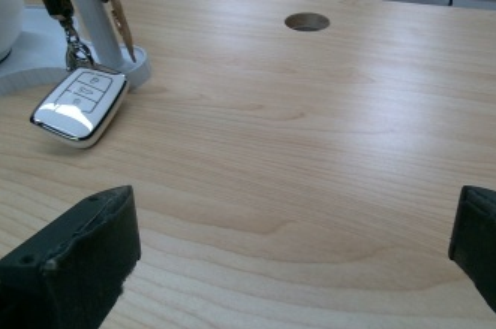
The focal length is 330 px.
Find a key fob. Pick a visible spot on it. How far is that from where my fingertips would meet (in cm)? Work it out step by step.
Where the fingertips would meet: pixel (293, 198), depth ≈ 11.2 cm
Key fob: pixel (75, 112), depth ≈ 21.6 cm
Forward = object depth - fingertip depth = 21.6 - 11.2 = 10.4 cm
Right of the fingertips ≈ -13.7 cm
Down from the fingertips ≈ -5.1 cm
Straight-line distance = √(forward² + right² + down²) = √(10.4² + (-13.7)² + (-5.1)²) = 17.9 cm
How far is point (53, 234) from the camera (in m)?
0.066
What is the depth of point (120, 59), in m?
0.272
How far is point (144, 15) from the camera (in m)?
0.374
